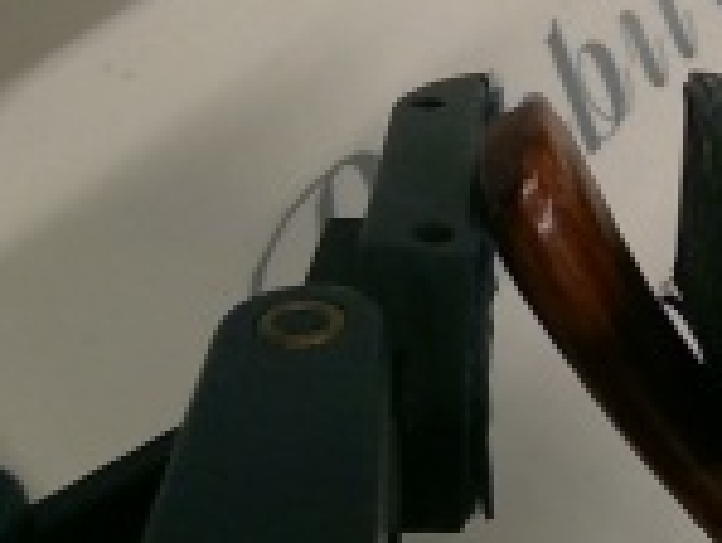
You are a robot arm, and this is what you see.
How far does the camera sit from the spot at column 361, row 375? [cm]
The z-distance from the camera to the spot at column 361, row 375 is 7.0 centimetres.

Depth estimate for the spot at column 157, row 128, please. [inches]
In camera coordinates, the spot at column 157, row 128 has a depth of 4.7 inches.

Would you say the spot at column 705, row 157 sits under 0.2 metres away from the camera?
yep

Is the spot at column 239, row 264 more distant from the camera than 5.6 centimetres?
yep

